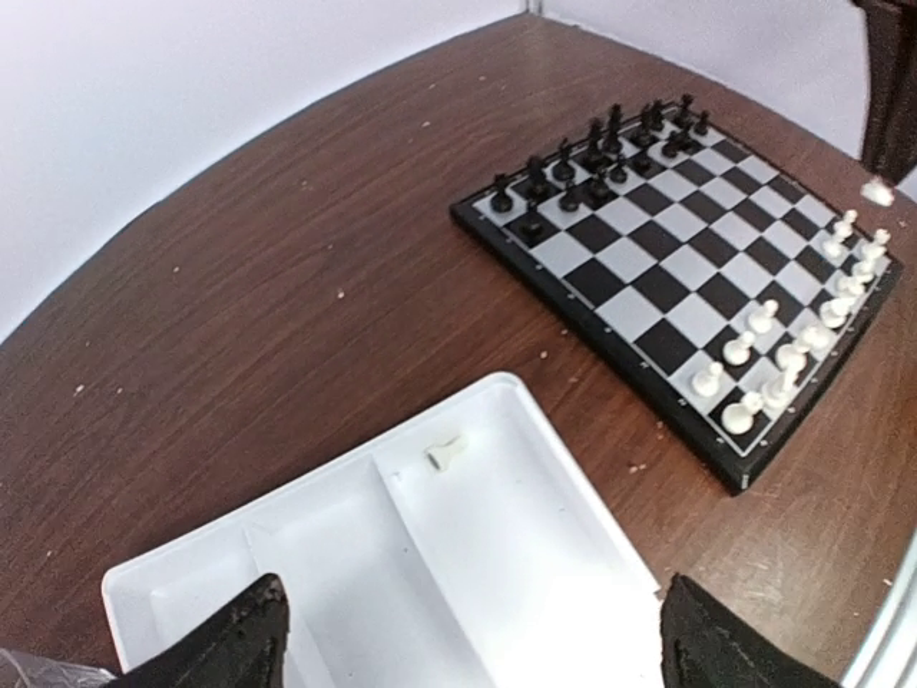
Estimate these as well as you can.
TCP correction for the board at x=656, y=271 = Right 122 mm / up 14 mm
the white pawn at x=737, y=351 side relative to gripper (left/right) = Right
the board at x=656, y=271 distance along gripper axis = 242 mm
the white tray at x=489, y=572 lateral position vs fingertips = Right 7 mm
the white tray at x=489, y=572 forward separation from the jaw tips along the tool axis = 104 mm
